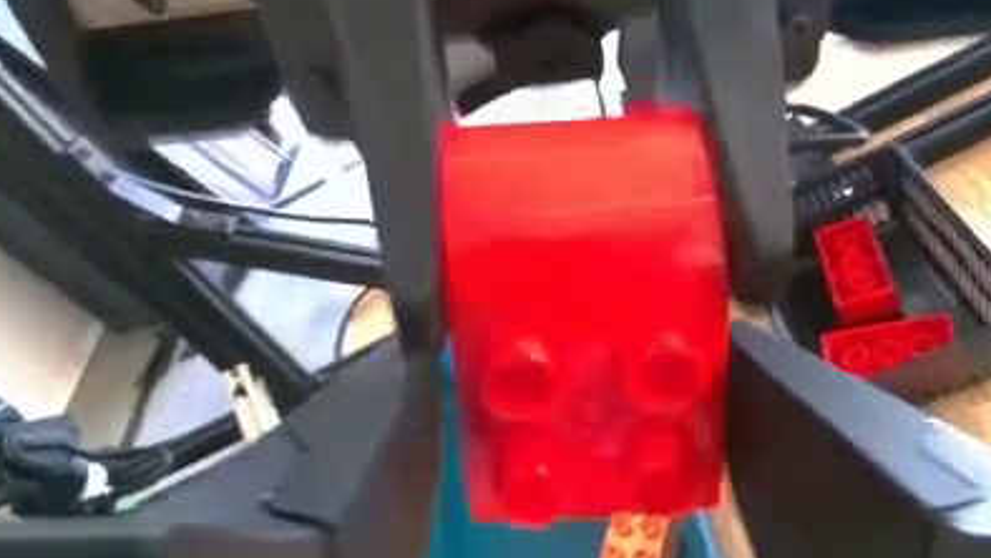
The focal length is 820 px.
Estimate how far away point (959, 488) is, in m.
0.062
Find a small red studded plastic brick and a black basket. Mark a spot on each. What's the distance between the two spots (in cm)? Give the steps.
Small red studded plastic brick: at (861, 285), depth ~ 46.6 cm
Black basket: at (957, 282), depth ~ 44.3 cm
Offset across the image ~ 4.3 cm
Depth offset = 46.6 - 44.3 = 2.3 cm
Total distance = sqrt(offset across the image**2 + depth offset**2) = sqrt(4.3**2 + 2.3**2) = 4.9 cm
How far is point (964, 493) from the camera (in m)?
0.061
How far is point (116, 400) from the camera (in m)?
2.685
